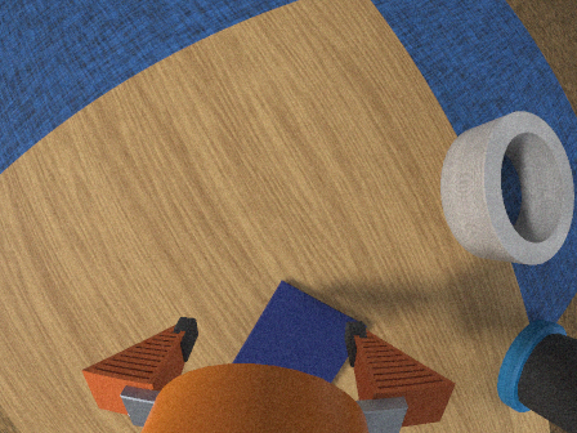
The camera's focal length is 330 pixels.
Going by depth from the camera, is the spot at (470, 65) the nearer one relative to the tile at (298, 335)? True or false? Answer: false
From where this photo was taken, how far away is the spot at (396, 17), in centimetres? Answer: 21.6 centimetres
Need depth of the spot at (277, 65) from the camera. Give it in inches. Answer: 7.9 inches
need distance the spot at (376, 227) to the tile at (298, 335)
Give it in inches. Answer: 3.4 inches
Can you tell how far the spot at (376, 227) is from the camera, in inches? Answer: 8.2 inches
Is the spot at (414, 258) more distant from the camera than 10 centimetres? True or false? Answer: true
